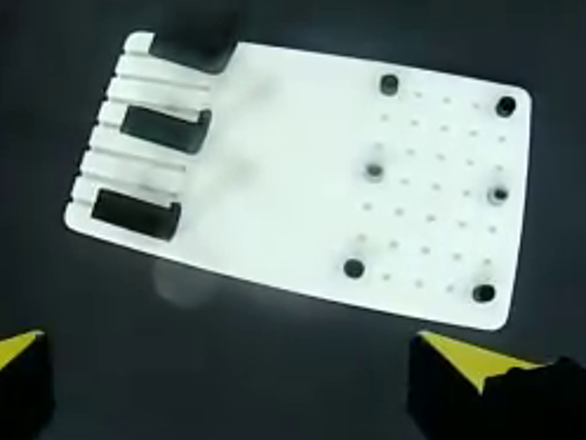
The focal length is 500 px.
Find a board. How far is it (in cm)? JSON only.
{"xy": [318, 172], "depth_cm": 30.9}
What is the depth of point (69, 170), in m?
0.352
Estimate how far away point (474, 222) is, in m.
0.280
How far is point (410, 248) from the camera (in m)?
0.284
